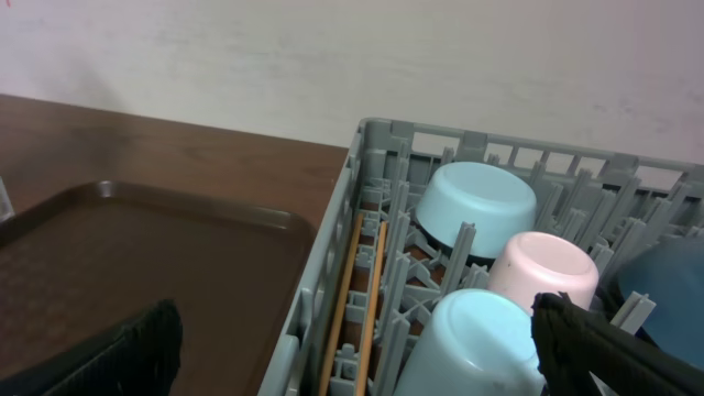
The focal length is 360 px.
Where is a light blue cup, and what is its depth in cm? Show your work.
Location: (477, 194)
Edge pixels: (425, 189), (531, 229)
Apparent span = √((531 − 425)² + (229 − 189)²) = 113 px
Real span ≈ 10.1 cm
Distance from the camera = focal length × real span ÷ apparent span = 360 × 10.1 ÷ 113 = 32.2 cm
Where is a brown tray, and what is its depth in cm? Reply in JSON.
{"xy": [118, 246], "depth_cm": 35.0}
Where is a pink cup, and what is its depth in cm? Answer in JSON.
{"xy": [541, 265], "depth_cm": 22.3}
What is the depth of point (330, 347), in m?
0.255
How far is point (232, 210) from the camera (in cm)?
41.5
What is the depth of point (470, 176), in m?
0.352
